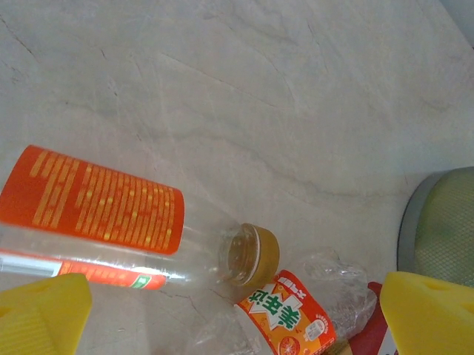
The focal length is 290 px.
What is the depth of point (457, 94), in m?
0.376
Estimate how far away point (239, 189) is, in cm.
22.4
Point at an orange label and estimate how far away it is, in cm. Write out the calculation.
Position in the image: (295, 327)
Edges: (265, 339), (315, 301)
Span in pixels = √((315 − 265)² + (339 − 301)²) = 63 px
Actual span ≈ 3.9 cm
Depth = focal length × actual span / span in pixels = 290 × 3.9 / 63 = 18.0 cm
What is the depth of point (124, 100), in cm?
19.4
